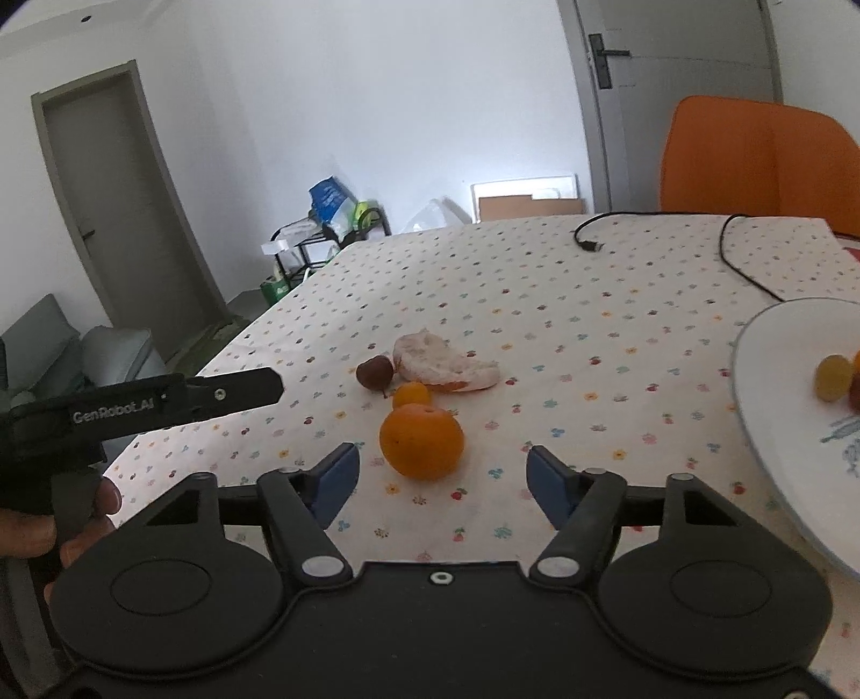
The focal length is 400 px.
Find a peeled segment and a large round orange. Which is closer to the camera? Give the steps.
Peeled segment: at (425, 357), depth ≈ 26.4 cm
Large round orange: at (422, 440), depth ≈ 19.1 cm
Comparison: 19.1 < 26.4
Answer: large round orange
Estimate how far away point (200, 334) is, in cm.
239.4
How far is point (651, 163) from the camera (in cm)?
130.6
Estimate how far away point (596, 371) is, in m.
0.239
